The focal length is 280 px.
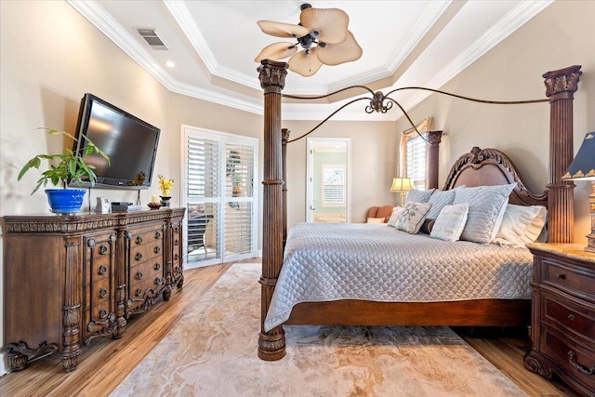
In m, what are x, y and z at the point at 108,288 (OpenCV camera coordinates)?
(-1.39, 0.66, 2.08)

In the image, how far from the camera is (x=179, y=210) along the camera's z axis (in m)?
3.34

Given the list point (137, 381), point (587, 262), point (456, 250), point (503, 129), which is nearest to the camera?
point (587, 262)

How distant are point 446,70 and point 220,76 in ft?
10.3

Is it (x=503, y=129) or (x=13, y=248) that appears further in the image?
(x=503, y=129)

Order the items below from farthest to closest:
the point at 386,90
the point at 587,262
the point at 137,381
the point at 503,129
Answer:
1. the point at 386,90
2. the point at 503,129
3. the point at 137,381
4. the point at 587,262

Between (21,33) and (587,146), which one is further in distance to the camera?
(21,33)

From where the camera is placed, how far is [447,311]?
2006 millimetres

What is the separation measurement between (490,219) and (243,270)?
3.25 metres

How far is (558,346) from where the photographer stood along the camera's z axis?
1613mm

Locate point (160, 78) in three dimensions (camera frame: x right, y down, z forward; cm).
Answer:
(-187, -164, 387)

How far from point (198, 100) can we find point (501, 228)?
14.1 feet

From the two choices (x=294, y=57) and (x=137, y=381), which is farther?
(x=294, y=57)

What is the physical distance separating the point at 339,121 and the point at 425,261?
13.7ft

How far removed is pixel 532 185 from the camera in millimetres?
2432

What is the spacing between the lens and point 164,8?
2.61m

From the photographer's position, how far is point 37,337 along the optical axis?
1765 millimetres

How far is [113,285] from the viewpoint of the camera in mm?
2139

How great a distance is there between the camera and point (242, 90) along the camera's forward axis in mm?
4594

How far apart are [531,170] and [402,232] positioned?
1196mm

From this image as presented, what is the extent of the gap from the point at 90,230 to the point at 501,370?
9.30ft

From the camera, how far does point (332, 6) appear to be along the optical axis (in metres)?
2.88

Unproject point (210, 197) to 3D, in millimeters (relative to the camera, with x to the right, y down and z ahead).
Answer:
(-1417, -15, 4621)
